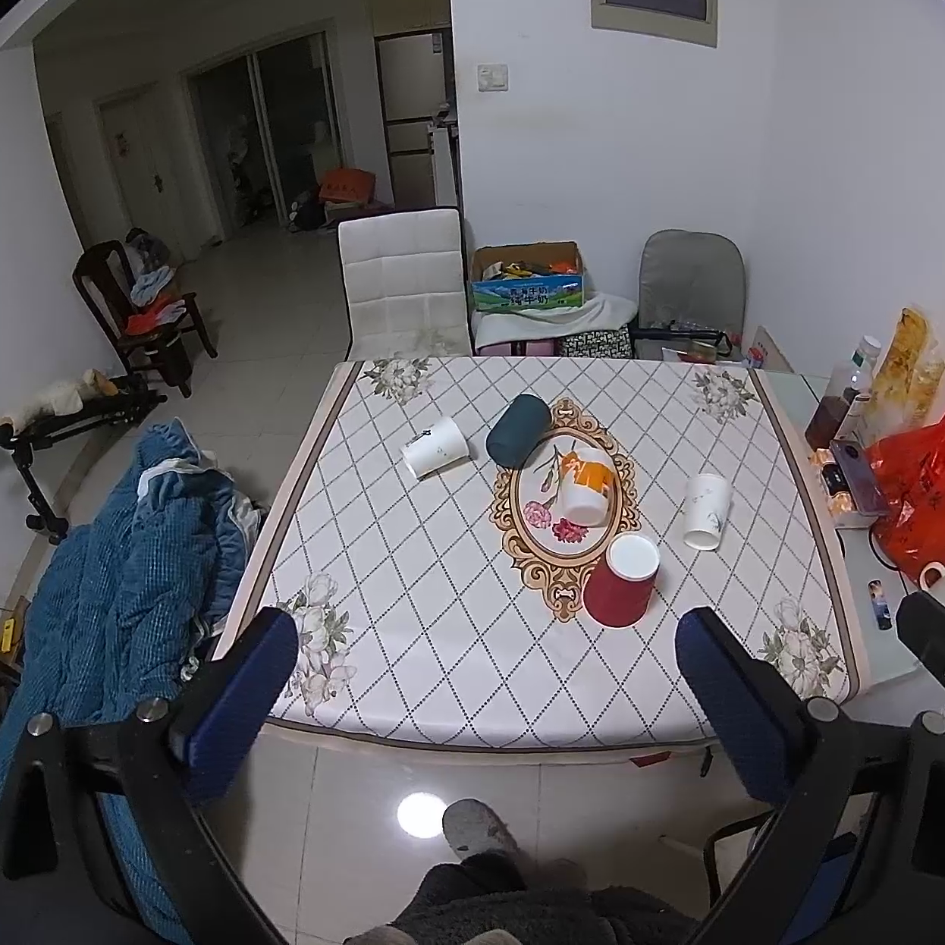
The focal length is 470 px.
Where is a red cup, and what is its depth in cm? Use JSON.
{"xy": [622, 582], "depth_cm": 47.9}
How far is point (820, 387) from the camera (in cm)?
86.1
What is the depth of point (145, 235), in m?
2.611
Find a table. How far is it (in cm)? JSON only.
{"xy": [406, 627], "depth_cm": 55.6}
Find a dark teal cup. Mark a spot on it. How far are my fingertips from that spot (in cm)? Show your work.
Where the fingertips would meet: pixel (484, 596), depth ≈ 13.1 cm
Dark teal cup: pixel (517, 430), depth ≈ 69.9 cm
Ahead = object depth − fingertip depth = 69.9 − 13.1 = 56.8 cm
Right of the fingertips ≈ 4.9 cm
Down from the fingertips ≈ -10.3 cm
Straight-line distance = √(ahead² + right² + down²) = √(56.8² + 4.9² + (-10.3)²) = 57.9 cm
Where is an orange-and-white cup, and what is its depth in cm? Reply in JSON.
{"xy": [584, 483], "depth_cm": 61.2}
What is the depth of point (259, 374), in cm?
218.7
